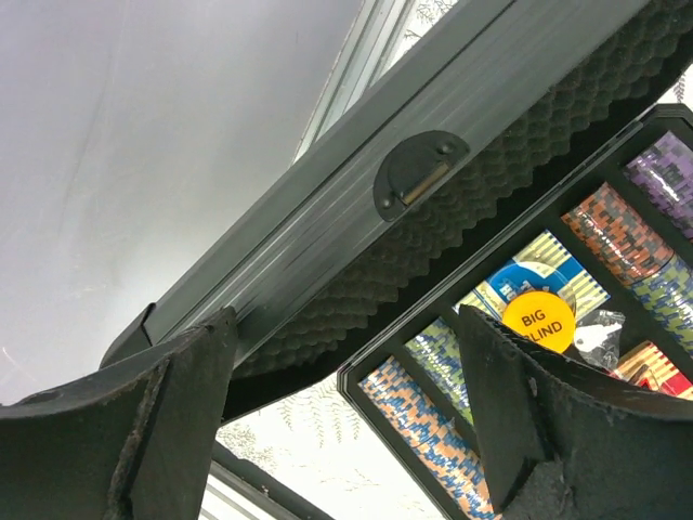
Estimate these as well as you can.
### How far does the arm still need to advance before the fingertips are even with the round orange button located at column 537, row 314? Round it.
About 8 centimeters.

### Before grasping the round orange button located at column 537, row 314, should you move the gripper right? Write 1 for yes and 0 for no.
1

